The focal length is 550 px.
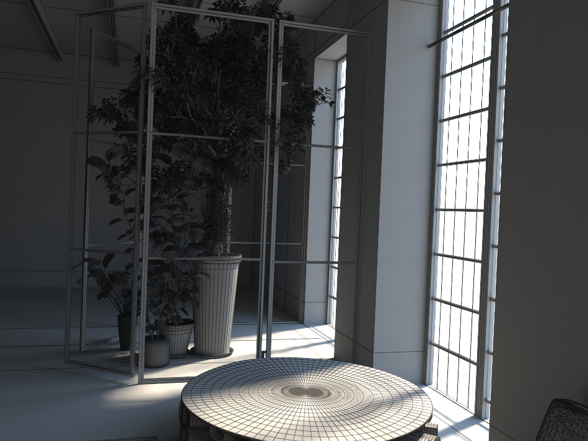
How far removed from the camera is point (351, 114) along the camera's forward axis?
19.2 feet

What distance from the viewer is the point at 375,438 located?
3.08 m

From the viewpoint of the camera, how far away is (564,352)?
292 centimetres

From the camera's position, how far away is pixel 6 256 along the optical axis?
9.86m

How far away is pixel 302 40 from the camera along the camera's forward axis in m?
8.31

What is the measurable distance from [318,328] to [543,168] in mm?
4912

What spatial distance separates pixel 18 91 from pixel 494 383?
31.2ft

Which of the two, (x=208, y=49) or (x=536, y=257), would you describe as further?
(x=208, y=49)

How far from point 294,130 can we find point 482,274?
209 centimetres

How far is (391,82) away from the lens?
5.12 metres

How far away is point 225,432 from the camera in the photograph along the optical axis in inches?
125

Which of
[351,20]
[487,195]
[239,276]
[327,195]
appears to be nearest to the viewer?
[487,195]

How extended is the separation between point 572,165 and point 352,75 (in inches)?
130

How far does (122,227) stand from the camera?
1042cm

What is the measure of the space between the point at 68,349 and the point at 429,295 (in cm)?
348

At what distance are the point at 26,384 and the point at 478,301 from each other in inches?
155

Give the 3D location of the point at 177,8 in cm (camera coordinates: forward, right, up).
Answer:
(491, -105, 190)

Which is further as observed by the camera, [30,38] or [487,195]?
[30,38]

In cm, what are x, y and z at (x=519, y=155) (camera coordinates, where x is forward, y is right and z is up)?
(331, 135, 39)

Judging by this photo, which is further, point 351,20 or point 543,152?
point 351,20

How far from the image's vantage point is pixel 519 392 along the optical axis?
324 centimetres

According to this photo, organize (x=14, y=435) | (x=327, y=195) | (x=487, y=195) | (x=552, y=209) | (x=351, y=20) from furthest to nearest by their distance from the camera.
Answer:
(x=327, y=195)
(x=351, y=20)
(x=487, y=195)
(x=14, y=435)
(x=552, y=209)

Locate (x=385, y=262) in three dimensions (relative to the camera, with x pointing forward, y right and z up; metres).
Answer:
(5.15, 0.85, -0.39)
